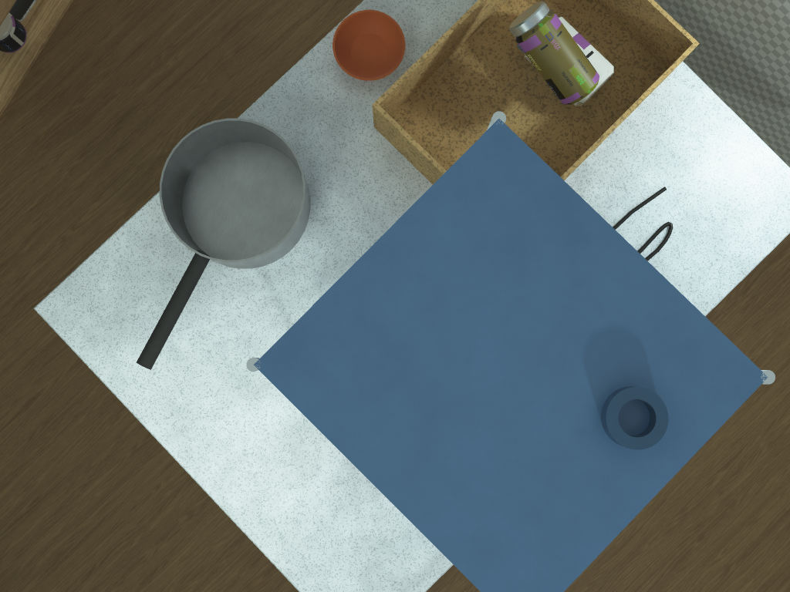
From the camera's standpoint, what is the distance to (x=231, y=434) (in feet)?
4.429

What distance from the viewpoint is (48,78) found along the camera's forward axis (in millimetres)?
2331

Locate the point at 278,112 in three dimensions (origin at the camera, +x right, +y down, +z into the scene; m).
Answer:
(-0.175, -0.276, 1.385)

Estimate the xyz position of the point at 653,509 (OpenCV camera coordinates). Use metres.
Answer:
(0.633, 0.523, 2.258)

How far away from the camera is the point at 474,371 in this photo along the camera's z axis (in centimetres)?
79.9

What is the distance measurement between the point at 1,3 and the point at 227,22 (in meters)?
0.530

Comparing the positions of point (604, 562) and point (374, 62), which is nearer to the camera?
point (374, 62)

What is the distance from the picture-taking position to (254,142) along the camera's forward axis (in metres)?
1.375

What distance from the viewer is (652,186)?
1.379 metres

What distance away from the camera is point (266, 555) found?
4.388 ft

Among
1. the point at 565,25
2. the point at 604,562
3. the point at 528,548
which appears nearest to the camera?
the point at 528,548

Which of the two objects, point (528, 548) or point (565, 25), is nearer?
point (528, 548)

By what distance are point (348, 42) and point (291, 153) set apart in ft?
0.707

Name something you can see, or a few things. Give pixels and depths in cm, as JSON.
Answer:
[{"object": "bowl", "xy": [369, 45], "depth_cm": 138.9}]

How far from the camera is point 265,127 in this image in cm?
126.7

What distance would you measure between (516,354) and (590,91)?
23.37 inches

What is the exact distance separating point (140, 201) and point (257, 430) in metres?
1.138

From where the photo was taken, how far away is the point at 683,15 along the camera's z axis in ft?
5.174
